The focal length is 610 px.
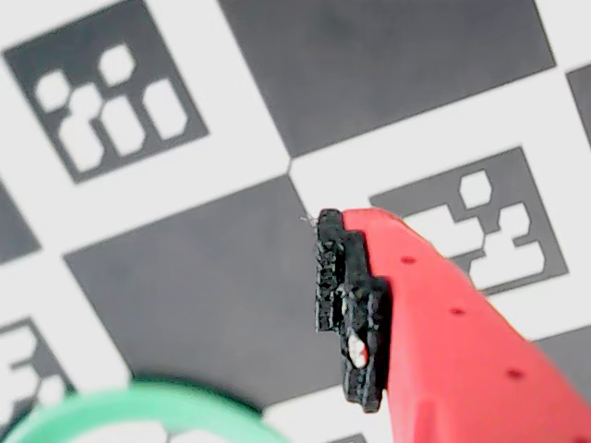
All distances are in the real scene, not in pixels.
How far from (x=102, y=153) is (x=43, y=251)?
4.2 centimetres

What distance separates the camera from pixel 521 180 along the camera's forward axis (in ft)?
0.576

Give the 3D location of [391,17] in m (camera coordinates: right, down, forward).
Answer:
(0.021, -0.055, 0.162)

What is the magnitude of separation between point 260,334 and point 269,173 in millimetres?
57

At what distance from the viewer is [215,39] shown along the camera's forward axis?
6.58 inches

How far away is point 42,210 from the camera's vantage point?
0.190 meters

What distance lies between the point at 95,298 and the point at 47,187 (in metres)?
0.041

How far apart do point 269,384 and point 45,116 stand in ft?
0.377

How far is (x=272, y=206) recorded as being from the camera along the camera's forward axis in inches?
7.26

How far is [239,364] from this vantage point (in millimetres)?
207

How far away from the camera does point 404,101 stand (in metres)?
0.170

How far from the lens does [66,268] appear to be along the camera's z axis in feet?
0.648

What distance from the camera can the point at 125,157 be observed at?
0.182 meters

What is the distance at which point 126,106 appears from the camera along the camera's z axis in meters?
0.176

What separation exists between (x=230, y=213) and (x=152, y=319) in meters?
0.049

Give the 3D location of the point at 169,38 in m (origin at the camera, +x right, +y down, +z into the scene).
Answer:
(-0.041, -0.051, 0.168)

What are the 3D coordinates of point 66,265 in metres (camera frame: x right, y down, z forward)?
(-0.083, 0.016, 0.197)

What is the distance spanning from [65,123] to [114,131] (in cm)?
1.6
